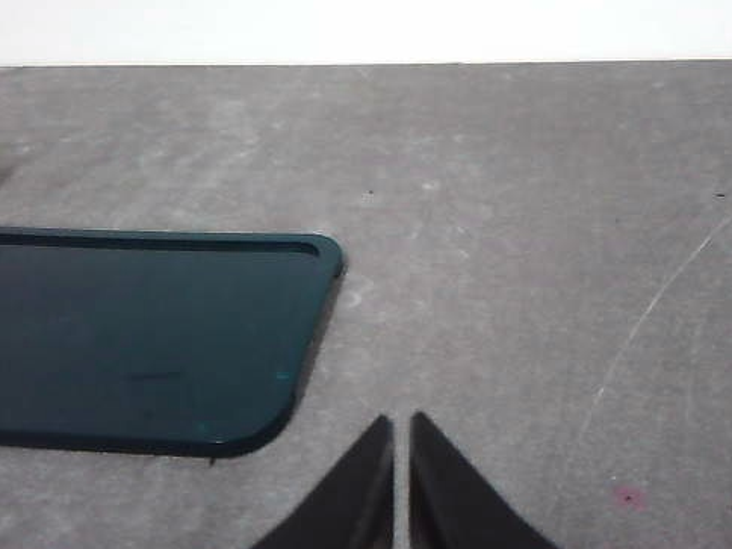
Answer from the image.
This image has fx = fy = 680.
Q1. Camera-to-dark tray at <115, 328> range? No need to be exact.
A1. Roughly 0.35 meters

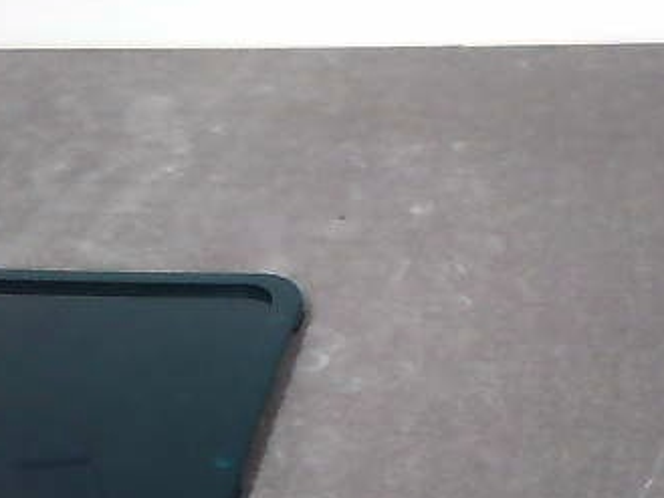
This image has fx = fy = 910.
Q2. Camera-to-point at <386, 172> range? No need to be exact.
A2. Roughly 0.51 meters

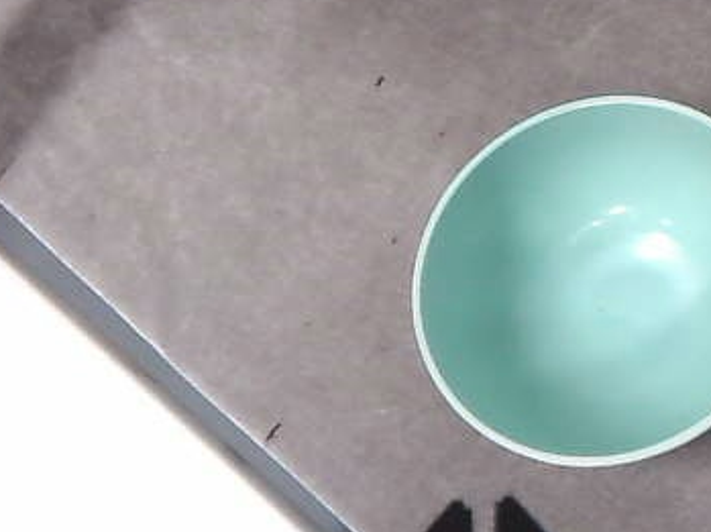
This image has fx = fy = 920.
Q3. Camera-to-teal bowl at <606, 282> range? No need to be exact.
A3. Roughly 0.33 meters

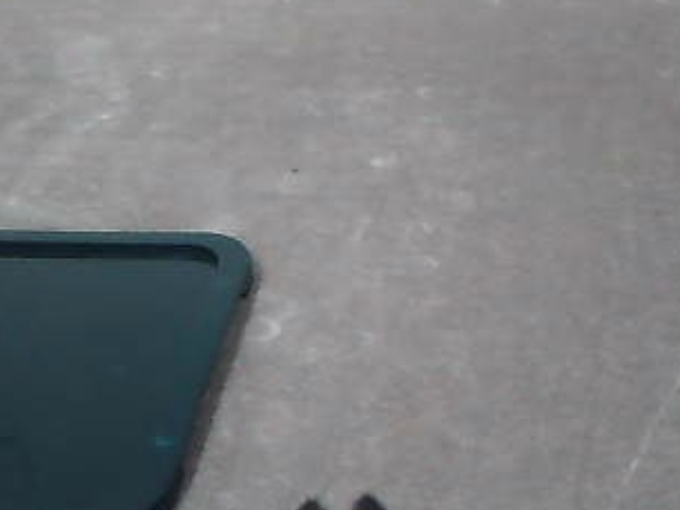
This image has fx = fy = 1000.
Q4. Camera-to-point at <380, 366> range? No need to be exact.
A4. Roughly 0.34 meters

